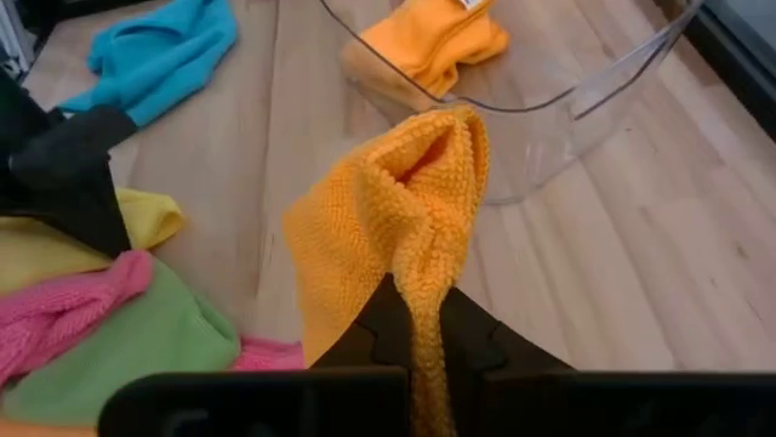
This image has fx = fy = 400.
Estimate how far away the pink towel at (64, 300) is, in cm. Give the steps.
Actual size ≈ 4.0 cm
Edge pixels: (54, 279), (83, 336)
Apparent size = sqrt((83 - 54)^2 + (336 - 279)^2) = 64 px
Depth = focal length * actual size / apparent size = 400 * 4.0 / 64 = 25.0 cm
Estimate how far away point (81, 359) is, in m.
0.245
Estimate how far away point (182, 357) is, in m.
0.240
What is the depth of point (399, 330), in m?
0.072
